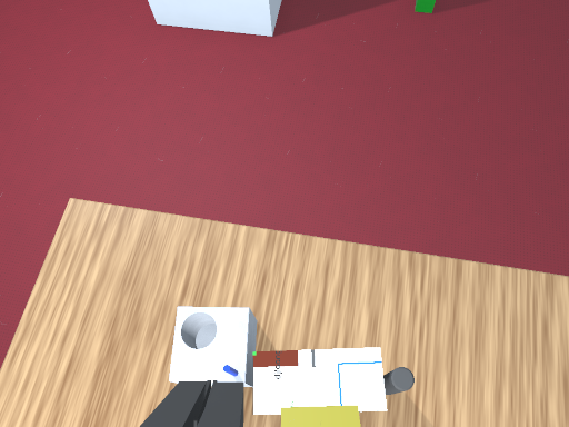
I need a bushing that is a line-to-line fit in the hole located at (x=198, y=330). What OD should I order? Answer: Approx. 3.3 centimeters.
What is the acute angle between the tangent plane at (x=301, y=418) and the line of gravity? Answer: Approx. 61°.
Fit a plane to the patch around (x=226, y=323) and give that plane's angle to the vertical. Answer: Approx. 90°.
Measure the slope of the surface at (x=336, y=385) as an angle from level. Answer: Approx. 0°.
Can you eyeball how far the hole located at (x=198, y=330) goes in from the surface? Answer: Approx. 5.9 centimeters.
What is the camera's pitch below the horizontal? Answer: Approx. 66°.
